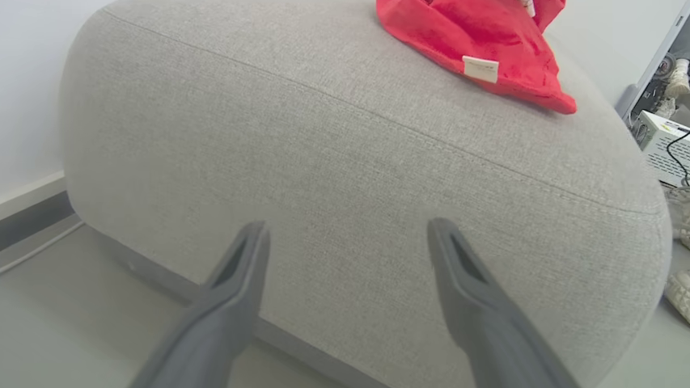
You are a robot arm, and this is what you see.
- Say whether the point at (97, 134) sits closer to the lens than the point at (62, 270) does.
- Yes.
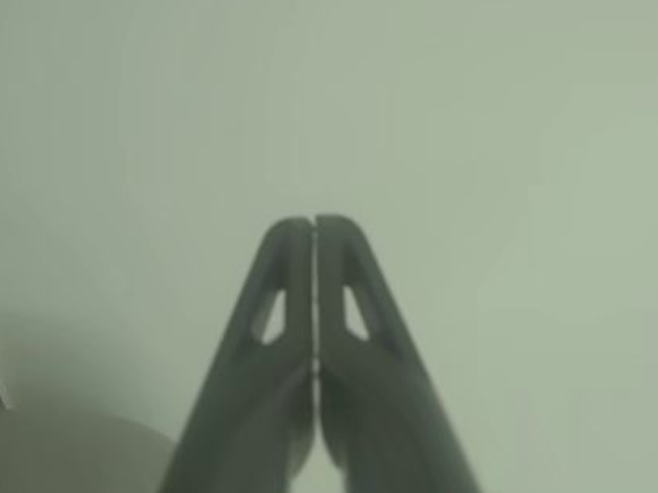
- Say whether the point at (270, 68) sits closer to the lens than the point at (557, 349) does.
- Yes.
